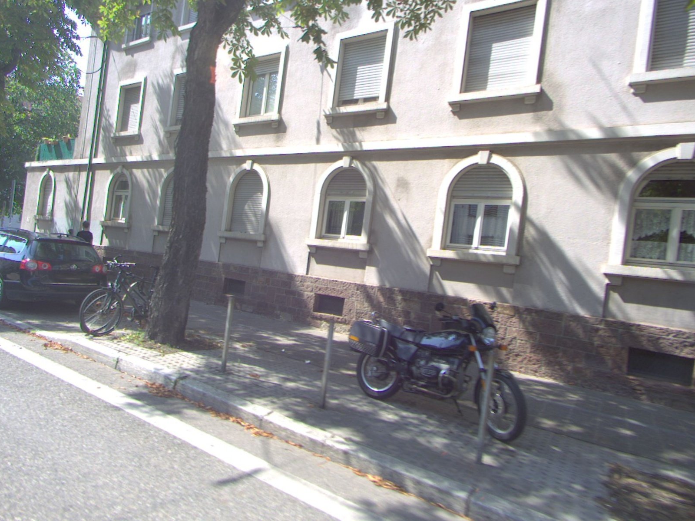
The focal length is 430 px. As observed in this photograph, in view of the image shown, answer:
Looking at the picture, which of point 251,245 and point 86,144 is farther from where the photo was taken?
point 86,144

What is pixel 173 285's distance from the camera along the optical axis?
237 inches

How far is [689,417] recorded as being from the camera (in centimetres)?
591

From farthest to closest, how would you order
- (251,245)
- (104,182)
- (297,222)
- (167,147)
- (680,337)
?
1. (104,182)
2. (167,147)
3. (251,245)
4. (297,222)
5. (680,337)

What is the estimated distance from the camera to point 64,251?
8.72m

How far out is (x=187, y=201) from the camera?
609cm

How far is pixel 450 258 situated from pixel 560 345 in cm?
242

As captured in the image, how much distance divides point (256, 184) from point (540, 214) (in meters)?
7.03

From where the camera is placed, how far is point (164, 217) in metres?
13.3

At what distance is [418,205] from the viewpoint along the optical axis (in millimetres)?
8887

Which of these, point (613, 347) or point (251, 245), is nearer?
point (613, 347)

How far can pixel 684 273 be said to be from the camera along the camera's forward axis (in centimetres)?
657

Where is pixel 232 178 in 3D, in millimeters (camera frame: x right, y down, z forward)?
(-3164, -2165, 11680)

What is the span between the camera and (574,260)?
7.38m

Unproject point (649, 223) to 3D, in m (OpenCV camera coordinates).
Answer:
(4.86, -0.58, 7.11)

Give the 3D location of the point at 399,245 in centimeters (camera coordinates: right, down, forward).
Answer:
(108, -30, 905)

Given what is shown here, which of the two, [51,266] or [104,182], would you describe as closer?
[51,266]

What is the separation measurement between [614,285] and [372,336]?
4582 mm

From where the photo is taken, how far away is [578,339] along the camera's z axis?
7.19 meters

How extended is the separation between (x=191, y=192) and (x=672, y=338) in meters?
7.43

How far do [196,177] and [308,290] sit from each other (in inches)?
177

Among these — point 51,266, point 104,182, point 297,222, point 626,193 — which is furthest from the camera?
point 104,182

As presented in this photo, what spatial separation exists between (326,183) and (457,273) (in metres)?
3.76
